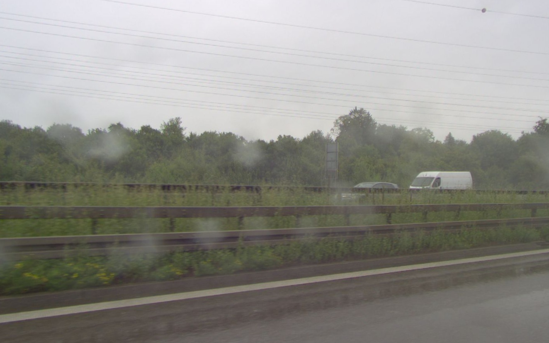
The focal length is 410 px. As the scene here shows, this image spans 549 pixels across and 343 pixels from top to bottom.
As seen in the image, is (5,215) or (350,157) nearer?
(5,215)

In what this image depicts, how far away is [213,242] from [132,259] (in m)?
1.38

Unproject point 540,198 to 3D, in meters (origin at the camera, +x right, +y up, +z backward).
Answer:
(9.18, -0.89, -14.46)

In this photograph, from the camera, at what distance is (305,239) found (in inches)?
310

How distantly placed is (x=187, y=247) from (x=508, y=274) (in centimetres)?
990

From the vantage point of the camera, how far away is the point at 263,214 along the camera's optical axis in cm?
870

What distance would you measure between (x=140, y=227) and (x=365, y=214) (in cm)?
504

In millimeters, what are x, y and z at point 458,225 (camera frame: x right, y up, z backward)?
(4696, -1334, -10583)

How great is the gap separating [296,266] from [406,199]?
5166 mm

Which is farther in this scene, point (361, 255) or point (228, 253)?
point (361, 255)

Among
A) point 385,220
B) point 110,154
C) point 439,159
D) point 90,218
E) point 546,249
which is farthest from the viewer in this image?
point 439,159

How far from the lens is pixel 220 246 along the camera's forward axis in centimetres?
700

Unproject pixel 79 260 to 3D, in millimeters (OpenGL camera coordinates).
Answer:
(-2806, -1225, -5736)

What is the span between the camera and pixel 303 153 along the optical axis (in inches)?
2842

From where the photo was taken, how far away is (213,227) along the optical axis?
7.87 m

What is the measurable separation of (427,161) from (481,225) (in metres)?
66.2

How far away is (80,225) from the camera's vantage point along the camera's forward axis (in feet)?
19.6

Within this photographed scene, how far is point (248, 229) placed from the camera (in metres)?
7.36

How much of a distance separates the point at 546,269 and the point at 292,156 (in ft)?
157

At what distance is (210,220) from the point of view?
7.89 metres

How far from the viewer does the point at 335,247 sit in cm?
832

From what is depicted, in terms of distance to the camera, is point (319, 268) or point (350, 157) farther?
point (350, 157)

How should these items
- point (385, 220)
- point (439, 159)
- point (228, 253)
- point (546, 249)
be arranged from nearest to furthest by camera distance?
point (228, 253)
point (385, 220)
point (546, 249)
point (439, 159)
